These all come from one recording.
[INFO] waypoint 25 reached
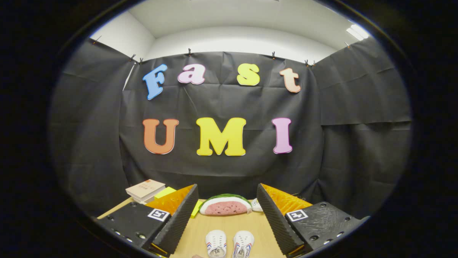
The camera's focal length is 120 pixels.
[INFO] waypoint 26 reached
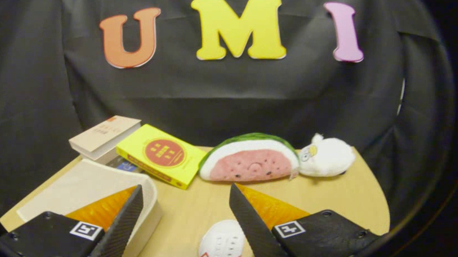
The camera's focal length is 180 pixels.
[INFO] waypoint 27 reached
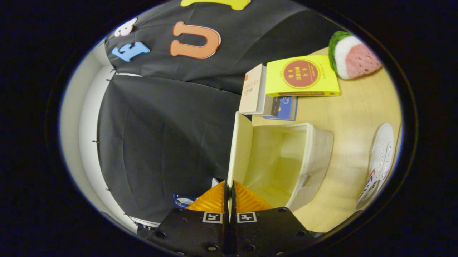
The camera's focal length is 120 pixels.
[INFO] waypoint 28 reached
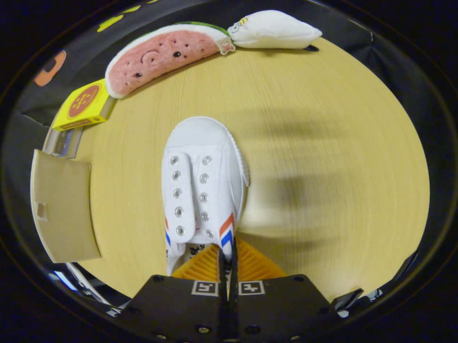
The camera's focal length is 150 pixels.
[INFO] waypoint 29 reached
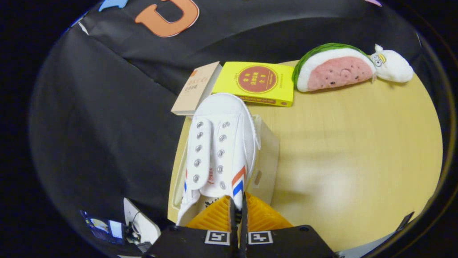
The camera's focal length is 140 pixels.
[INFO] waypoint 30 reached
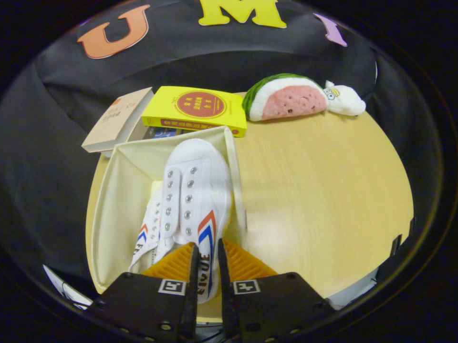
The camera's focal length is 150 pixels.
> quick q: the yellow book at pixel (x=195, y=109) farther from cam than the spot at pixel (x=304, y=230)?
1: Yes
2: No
1
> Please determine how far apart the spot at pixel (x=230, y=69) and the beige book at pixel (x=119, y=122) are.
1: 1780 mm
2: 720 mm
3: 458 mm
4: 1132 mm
3
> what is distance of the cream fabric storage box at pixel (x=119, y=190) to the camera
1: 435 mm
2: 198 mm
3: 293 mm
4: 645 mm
2
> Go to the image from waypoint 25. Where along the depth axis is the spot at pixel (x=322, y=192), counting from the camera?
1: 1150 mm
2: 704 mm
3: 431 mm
2
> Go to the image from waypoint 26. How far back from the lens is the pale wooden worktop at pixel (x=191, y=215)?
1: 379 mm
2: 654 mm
1
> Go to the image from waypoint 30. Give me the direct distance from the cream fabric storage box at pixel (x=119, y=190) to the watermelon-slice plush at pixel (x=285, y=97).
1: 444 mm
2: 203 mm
1
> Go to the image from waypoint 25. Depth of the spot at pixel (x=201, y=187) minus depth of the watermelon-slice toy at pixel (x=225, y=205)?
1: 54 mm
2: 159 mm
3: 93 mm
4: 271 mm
4
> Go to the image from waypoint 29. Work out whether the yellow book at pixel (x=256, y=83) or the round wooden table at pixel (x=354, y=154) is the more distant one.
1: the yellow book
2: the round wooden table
1
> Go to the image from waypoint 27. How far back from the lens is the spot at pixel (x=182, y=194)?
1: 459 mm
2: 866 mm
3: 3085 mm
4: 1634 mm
2
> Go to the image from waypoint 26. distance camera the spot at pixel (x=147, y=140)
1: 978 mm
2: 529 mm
2
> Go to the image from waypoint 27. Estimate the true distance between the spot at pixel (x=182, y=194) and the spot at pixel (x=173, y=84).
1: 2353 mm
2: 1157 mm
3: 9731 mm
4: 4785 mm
2
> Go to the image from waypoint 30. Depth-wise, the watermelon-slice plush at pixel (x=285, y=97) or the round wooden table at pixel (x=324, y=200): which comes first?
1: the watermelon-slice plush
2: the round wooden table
2
